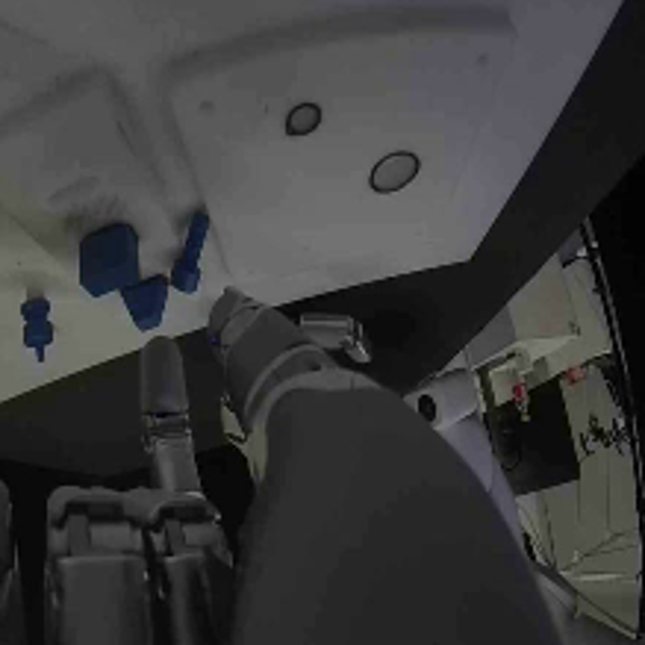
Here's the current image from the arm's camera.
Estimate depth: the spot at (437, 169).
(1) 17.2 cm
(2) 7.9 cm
1
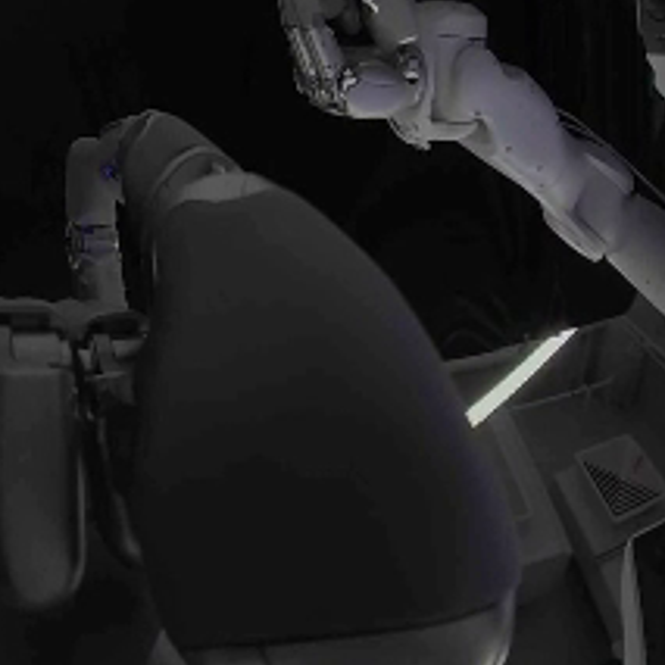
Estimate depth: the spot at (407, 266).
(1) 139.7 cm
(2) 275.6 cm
1
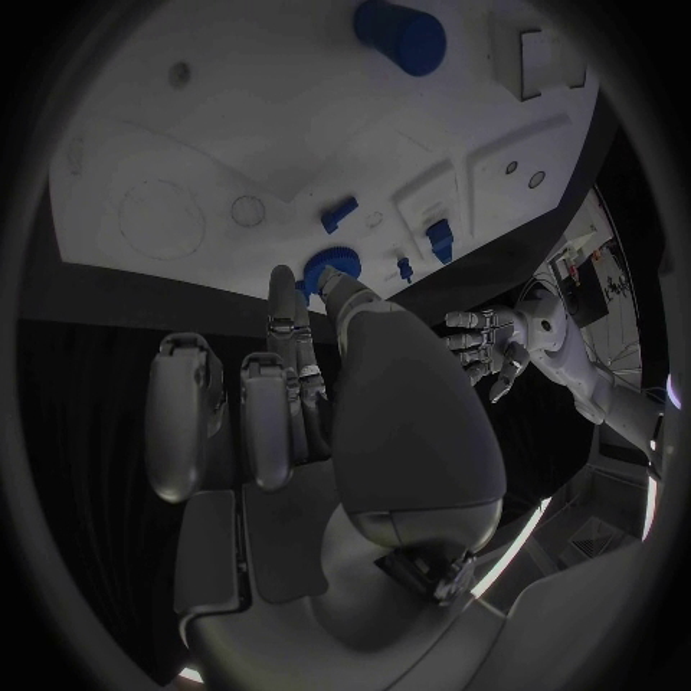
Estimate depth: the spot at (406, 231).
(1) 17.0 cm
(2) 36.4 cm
1
